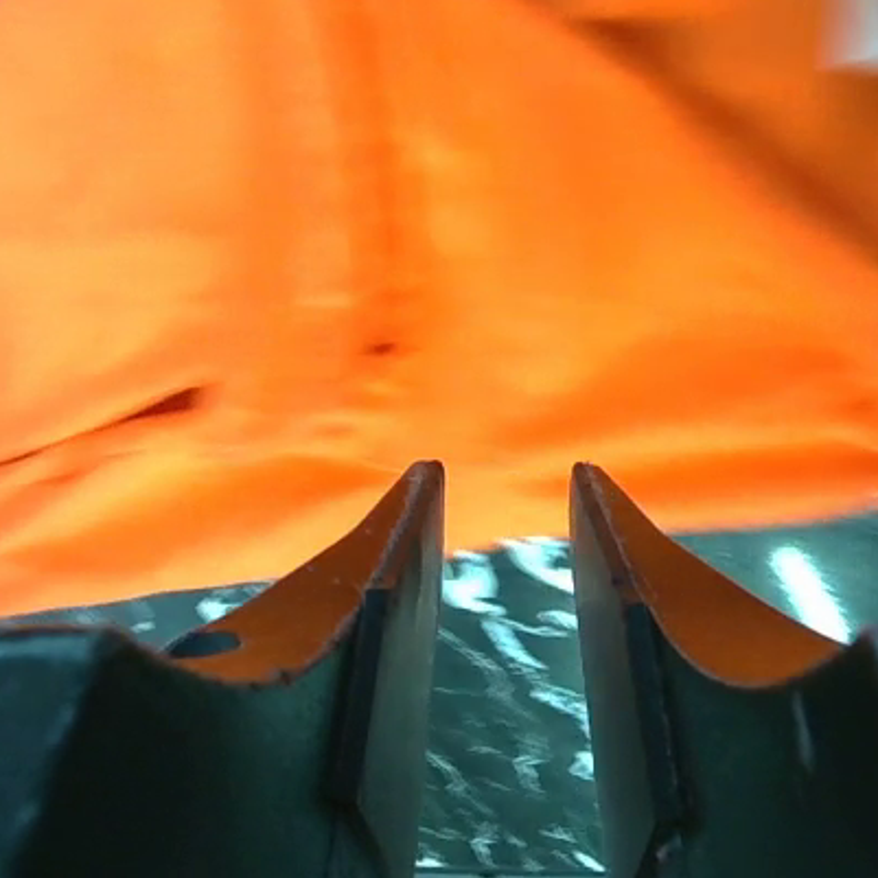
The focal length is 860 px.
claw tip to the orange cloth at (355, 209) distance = 10 centimetres
